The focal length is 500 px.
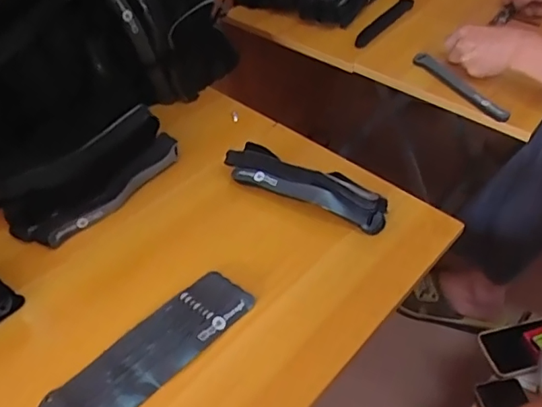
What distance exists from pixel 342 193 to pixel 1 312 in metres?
0.365

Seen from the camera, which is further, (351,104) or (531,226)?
(351,104)

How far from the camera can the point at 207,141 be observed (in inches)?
26.60

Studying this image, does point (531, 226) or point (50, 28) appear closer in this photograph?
point (50, 28)

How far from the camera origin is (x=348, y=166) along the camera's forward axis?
0.660 m

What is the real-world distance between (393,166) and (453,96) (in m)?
0.622

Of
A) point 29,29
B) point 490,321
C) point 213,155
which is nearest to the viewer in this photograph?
point 29,29

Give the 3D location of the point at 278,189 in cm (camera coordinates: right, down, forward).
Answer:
(0.9, -1.7, 59.6)

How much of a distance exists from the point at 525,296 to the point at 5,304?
1473 mm

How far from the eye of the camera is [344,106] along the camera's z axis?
1201 millimetres

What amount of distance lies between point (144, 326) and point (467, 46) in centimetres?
60.8

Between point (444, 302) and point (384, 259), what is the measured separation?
0.532 m

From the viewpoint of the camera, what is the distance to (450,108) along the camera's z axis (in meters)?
0.754

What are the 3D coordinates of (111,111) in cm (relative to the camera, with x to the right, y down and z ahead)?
(-20.3, -11.7, 65.4)

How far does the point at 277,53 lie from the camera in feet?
3.698

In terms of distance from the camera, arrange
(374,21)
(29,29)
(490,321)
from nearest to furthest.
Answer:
(29,29) < (374,21) < (490,321)

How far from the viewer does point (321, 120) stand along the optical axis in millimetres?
1298

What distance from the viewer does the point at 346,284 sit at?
534 mm

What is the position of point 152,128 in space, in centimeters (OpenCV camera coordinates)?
(-14.7, -9.4, 63.7)

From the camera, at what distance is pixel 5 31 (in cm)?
51.2

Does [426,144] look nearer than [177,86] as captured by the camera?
No

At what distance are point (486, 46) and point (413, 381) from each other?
25.31 inches

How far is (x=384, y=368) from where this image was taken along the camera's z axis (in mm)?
1003
